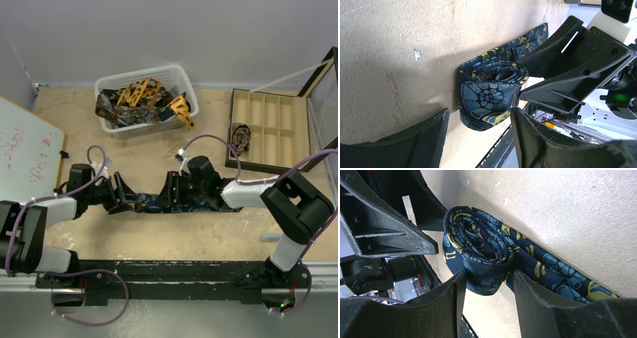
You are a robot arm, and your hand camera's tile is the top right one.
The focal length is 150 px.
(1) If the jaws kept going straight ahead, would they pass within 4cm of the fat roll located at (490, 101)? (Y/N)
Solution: Y.
